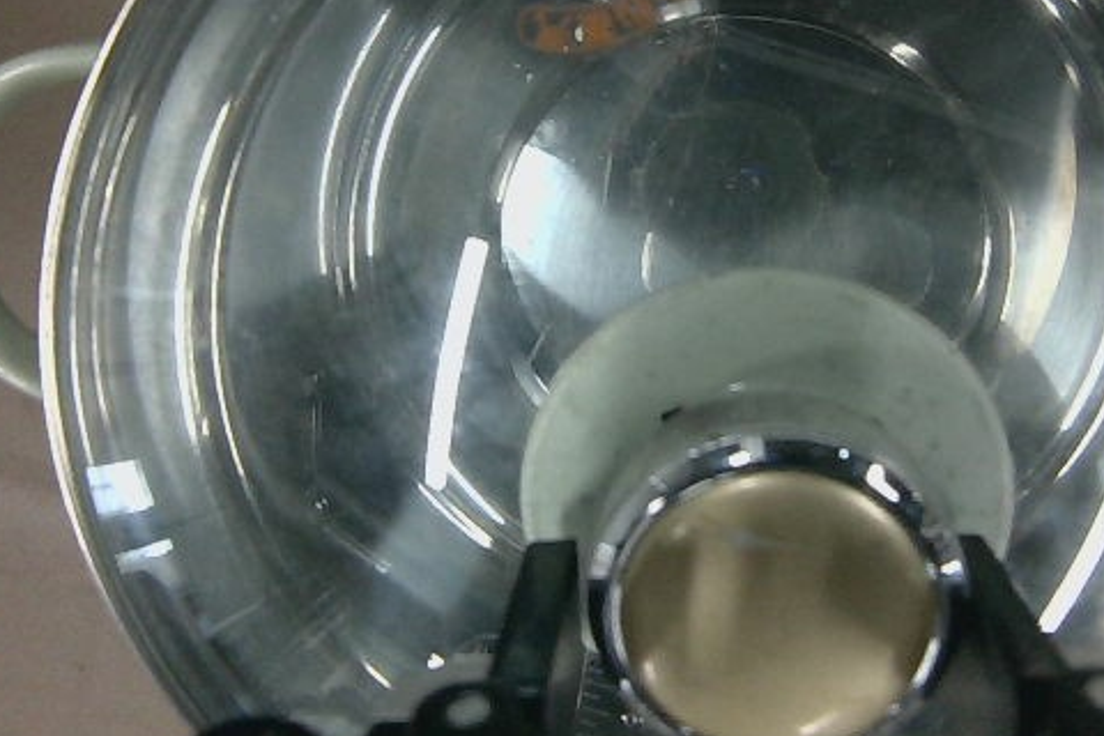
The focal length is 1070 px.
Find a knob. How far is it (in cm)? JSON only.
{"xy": [762, 583], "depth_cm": 12.9}
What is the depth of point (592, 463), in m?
0.152
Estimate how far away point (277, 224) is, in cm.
20.6
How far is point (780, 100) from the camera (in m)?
0.270
